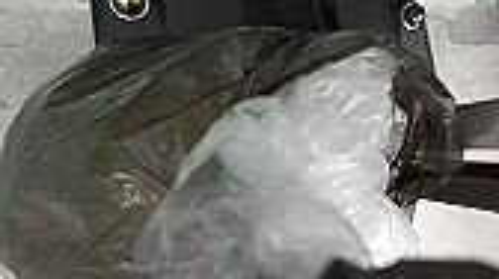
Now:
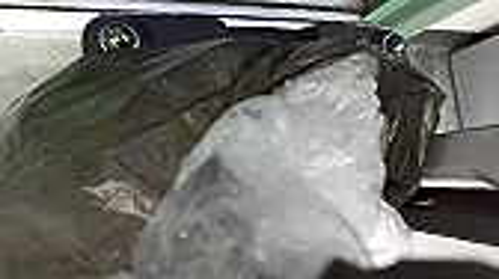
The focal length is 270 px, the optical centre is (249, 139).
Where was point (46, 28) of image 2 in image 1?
out of view
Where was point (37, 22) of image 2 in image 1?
out of view
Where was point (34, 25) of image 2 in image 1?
out of view
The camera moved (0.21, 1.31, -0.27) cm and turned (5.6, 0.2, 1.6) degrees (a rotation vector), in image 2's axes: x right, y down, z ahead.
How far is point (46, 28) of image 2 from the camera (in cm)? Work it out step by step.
Match in image 1: out of view, so can't triangulate
Depth by eye: about 58.7 cm
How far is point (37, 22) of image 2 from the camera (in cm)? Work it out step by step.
Match in image 1: out of view, so can't triangulate
Depth by eye: about 57.5 cm
